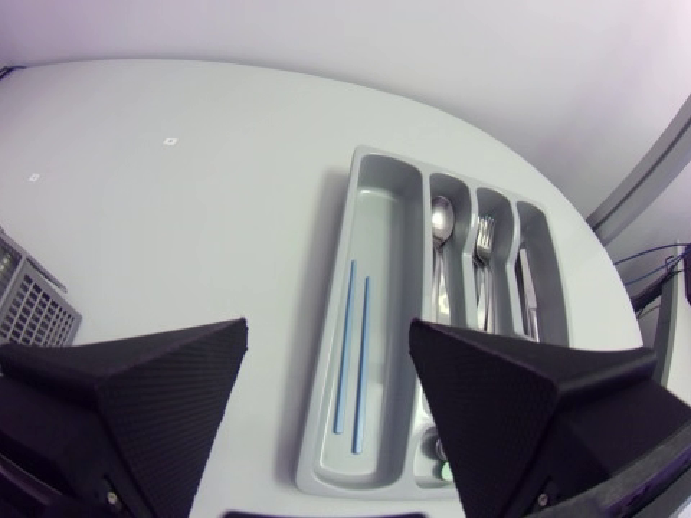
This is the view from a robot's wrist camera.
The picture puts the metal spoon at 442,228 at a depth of 0.384 m.
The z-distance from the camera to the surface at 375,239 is 0.376 m.
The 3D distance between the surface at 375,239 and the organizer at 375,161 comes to 0.093 m.
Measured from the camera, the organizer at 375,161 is 0.376 m away.
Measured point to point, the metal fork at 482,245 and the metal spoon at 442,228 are 0.063 m apart.
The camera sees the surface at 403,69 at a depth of 0.547 m.
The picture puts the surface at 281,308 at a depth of 0.309 m.
